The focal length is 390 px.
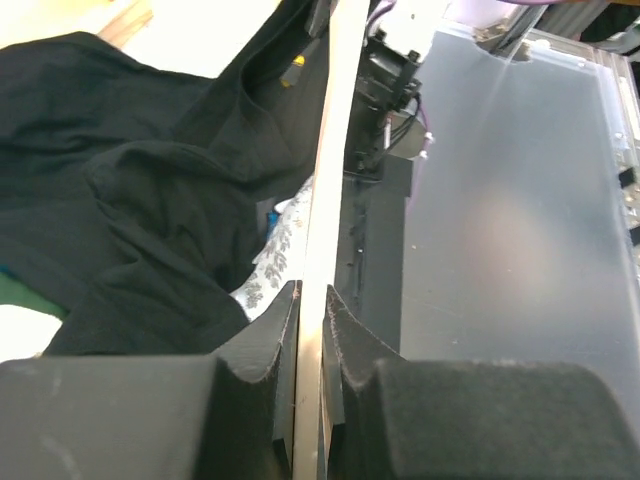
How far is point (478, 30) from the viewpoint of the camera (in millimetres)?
727

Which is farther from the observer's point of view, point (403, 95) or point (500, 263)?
point (500, 263)

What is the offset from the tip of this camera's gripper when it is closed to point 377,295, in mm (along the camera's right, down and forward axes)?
(84, 48, 350)

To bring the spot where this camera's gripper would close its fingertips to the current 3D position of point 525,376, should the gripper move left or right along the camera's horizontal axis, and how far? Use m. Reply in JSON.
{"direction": "right", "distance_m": 0.019}

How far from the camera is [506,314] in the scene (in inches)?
20.76

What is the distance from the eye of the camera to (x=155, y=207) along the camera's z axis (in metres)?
0.331

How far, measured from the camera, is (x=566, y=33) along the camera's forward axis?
0.931 metres

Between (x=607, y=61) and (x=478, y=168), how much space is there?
44.1 centimetres

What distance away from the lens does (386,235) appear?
53.4 centimetres

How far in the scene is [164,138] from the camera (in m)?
0.475

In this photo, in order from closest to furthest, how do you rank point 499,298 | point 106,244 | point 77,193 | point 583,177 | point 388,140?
point 106,244
point 77,193
point 499,298
point 388,140
point 583,177

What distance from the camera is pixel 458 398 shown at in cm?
3.2

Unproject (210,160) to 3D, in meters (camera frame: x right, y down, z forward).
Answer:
(-0.087, -0.071, 0.334)

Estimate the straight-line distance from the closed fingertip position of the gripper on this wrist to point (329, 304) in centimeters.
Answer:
3.4

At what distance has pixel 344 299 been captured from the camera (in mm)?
491

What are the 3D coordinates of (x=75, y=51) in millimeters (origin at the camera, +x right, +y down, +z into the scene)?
(-294, -238, 480)

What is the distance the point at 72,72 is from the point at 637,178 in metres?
0.850

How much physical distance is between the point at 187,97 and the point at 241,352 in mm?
511

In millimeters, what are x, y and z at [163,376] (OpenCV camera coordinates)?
(-13, 11, 33)

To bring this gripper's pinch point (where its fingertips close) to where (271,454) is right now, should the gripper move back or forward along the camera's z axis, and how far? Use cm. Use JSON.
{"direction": "back", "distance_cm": 8.0}

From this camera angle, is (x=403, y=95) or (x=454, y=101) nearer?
(x=403, y=95)

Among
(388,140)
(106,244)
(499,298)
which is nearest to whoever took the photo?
(106,244)

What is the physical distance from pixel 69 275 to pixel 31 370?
31.8 cm

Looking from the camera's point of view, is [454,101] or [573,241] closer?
[573,241]

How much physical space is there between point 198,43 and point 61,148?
0.263 metres

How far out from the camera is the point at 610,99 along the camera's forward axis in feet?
2.405

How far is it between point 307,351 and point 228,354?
0.035 meters
